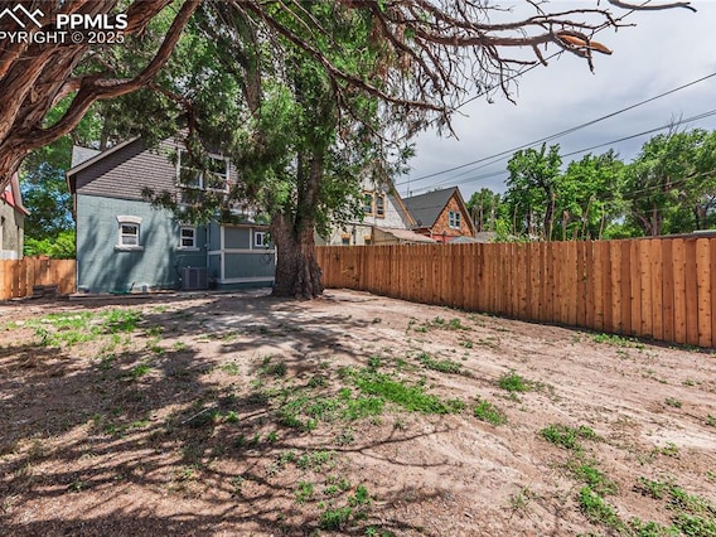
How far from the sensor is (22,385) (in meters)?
3.63

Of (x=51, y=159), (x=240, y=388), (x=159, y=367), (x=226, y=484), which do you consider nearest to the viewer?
(x=226, y=484)

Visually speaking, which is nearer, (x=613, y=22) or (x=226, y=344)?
(x=613, y=22)

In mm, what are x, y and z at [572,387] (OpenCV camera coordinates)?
(2252, 1246, 3497)

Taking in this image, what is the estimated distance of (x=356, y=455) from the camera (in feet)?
7.56

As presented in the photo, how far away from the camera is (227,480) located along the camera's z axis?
2.08 m

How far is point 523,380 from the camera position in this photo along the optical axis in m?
3.69

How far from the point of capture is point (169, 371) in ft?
13.2

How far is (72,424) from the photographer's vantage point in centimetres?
283

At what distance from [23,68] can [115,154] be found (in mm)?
15157

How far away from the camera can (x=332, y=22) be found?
3985 millimetres

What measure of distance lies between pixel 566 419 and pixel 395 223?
19897 mm

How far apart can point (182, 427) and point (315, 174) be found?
303 inches

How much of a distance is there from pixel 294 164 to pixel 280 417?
805cm

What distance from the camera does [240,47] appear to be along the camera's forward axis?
4982 millimetres

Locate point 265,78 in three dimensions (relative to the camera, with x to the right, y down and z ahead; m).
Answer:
(-1.63, -3.36, 6.18)

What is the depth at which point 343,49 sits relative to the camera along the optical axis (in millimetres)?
4330

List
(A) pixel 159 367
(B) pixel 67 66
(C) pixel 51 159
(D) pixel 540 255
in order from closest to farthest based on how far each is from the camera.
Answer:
(B) pixel 67 66 < (A) pixel 159 367 < (D) pixel 540 255 < (C) pixel 51 159

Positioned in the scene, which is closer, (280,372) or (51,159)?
(280,372)

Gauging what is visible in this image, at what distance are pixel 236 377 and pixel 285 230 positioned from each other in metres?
6.57

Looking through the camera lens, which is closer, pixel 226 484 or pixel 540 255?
pixel 226 484

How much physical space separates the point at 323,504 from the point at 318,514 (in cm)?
7

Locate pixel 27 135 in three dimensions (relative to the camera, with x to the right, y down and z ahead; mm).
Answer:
(-1485, -598, 1621)
